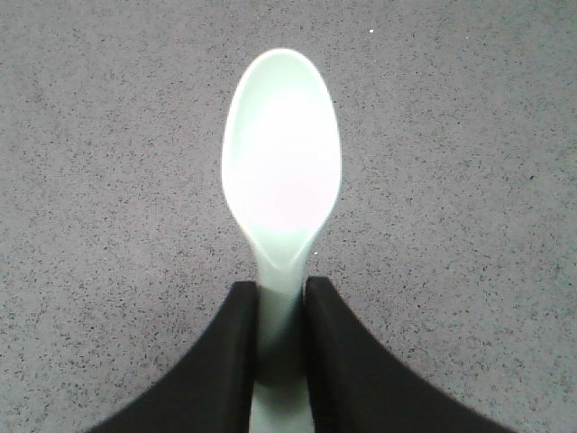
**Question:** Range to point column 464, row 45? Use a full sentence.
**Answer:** Looking through the camera, point column 464, row 45 is about 0.527m away.

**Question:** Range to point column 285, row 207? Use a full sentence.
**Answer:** Looking through the camera, point column 285, row 207 is about 0.115m away.

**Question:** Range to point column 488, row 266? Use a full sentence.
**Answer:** Looking through the camera, point column 488, row 266 is about 0.407m away.

